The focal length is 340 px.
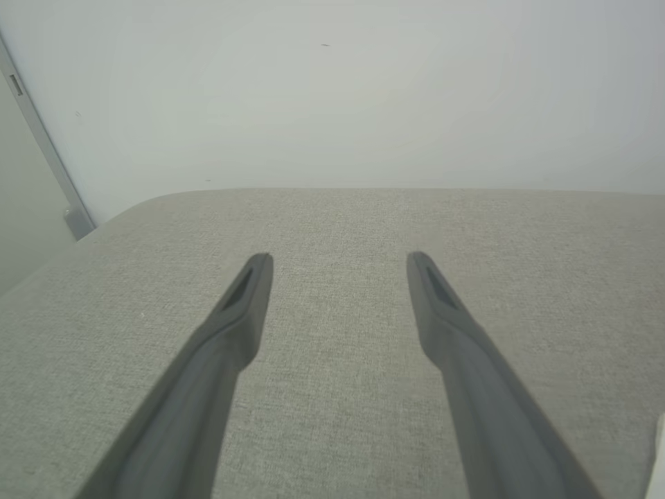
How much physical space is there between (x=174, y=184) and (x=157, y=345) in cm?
57.6

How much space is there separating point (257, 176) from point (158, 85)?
0.237 metres

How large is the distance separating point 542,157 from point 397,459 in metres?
0.569

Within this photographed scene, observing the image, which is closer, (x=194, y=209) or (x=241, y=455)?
(x=241, y=455)

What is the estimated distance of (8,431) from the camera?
0.207m

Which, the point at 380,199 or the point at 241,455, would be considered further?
the point at 380,199

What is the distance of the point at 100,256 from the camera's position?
0.370 m

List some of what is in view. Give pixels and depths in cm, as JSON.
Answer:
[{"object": "pale wall", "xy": [395, 91], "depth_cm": 54.2}, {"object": "grey metal post", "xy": [36, 132], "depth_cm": 69.4}]

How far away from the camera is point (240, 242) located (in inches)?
13.63

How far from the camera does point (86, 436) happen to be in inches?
7.85

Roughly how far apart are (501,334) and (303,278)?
15.5 centimetres

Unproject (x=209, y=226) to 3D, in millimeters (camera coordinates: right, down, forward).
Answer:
(-139, -26, 387)

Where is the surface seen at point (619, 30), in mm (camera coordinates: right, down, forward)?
(409, -313, 429)

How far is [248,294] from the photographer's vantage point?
0.085m

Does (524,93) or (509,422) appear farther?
(524,93)

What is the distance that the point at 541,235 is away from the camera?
0.302 m

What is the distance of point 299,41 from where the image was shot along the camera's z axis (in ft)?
1.739

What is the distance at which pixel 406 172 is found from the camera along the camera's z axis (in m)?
0.617
